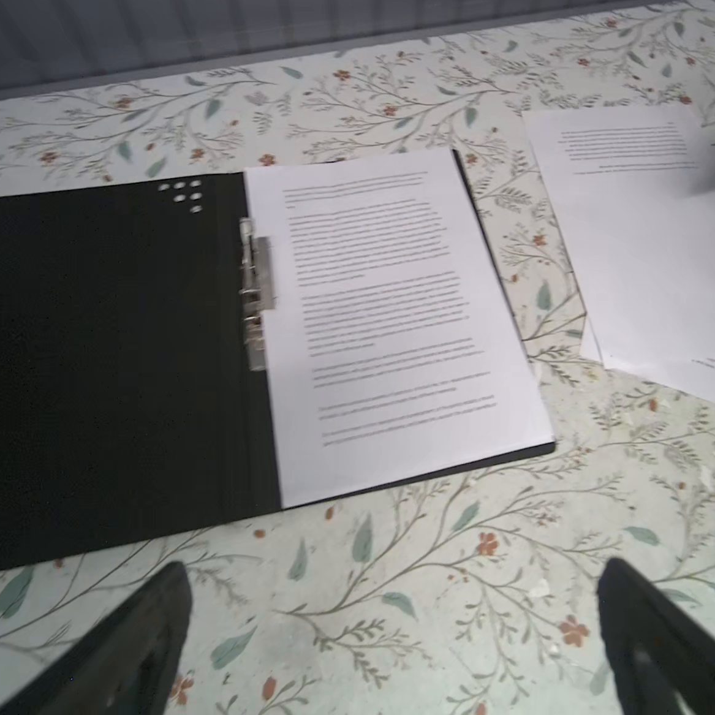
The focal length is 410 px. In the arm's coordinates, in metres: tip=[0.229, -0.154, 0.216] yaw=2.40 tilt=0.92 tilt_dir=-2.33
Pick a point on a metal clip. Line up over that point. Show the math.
Metal clip: at (257, 291)
Where the gripper would land: (379, 571)
Offset right in the picture ≈ -0.108 m
Offset up in the picture ≈ 0.201 m
Picture right, in the arm's axes = (cos(yaw), sin(yaw)) = (cos(2.40), sin(2.40)) = (-0.737, 0.675)
Picture up, in the arm's axes = (-sin(yaw), cos(yaw)) = (-0.675, -0.737)
Move = offset right * picture right + offset up * picture up = -0.108 * (-0.737, 0.675) + 0.201 * (-0.675, -0.737) = (-0.056, -0.221) m
New position = tip + move = (0.229, -0.154) + (-0.056, -0.221) = (0.173, -0.375) m
Length of the move = sqrt((-0.056)^2 + (-0.221)^2) = 0.228 m
Lined up before moving (within 0.02 m)? 0.228 >= 0.02, so no
